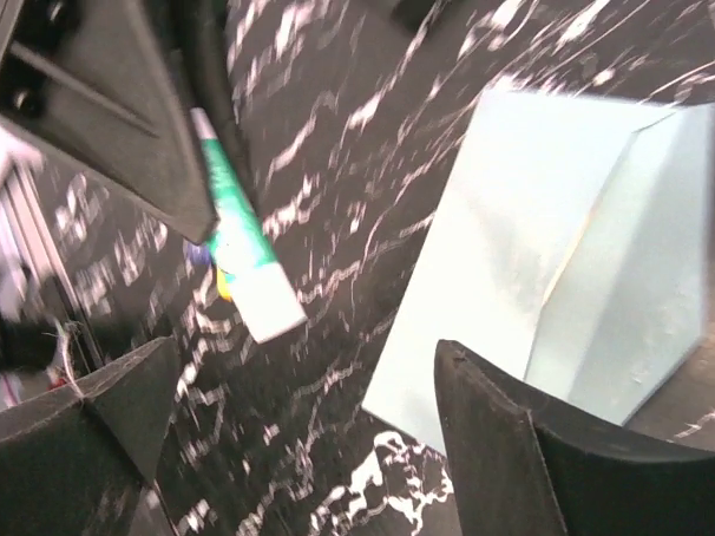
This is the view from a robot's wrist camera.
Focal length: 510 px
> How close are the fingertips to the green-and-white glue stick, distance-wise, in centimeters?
Approx. 3cm.
